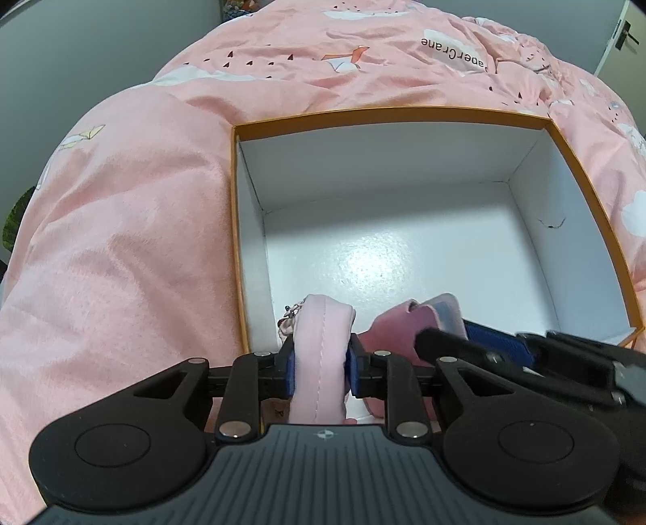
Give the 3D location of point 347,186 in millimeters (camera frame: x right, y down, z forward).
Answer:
(22, -79, 285)

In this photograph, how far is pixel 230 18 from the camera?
1.426 metres

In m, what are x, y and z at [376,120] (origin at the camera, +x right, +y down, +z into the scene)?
(0.039, -0.113, 0.208)

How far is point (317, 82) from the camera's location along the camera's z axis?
14.69 inches

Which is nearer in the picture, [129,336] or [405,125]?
[129,336]

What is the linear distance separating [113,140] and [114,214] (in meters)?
0.095

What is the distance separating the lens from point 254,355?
0.101 metres

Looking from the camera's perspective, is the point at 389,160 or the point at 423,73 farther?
the point at 423,73

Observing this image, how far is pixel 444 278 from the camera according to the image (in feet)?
0.899

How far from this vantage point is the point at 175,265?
0.547 ft

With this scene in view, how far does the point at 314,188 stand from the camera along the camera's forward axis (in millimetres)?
279

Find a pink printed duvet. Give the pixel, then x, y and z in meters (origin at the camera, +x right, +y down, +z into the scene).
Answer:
(121, 242), at (-0.118, -0.015, 0.147)

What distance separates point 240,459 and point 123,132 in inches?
10.57

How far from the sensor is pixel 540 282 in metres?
0.273

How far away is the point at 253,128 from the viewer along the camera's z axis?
0.639ft

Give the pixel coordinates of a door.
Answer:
(622, 36)

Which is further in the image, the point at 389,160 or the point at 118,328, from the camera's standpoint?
the point at 389,160

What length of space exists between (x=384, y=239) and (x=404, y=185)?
0.065 m

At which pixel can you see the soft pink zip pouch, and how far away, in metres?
[323, 323], 0.131 metres

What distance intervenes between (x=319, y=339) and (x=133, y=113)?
0.268 meters

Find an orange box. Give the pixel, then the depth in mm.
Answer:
(387, 113), 203 mm
